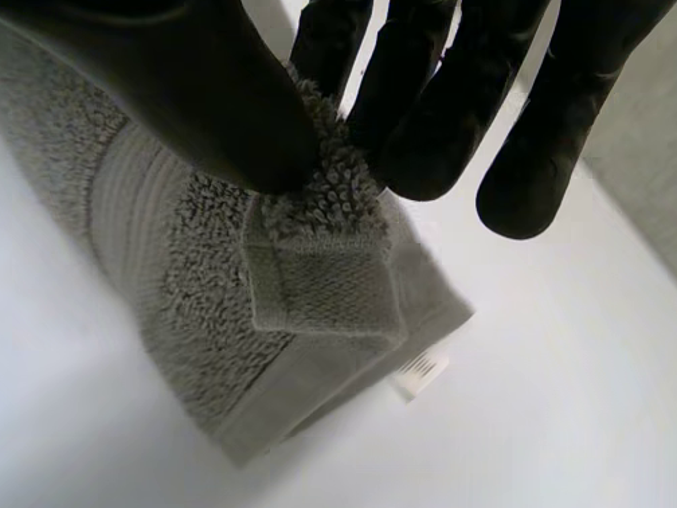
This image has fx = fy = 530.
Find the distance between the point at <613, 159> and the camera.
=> It's roughly 63.5 cm from the lens.
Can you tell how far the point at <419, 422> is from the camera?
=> It's about 31.1 cm away.
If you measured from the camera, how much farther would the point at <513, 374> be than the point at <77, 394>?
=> About 14.7 cm further away.
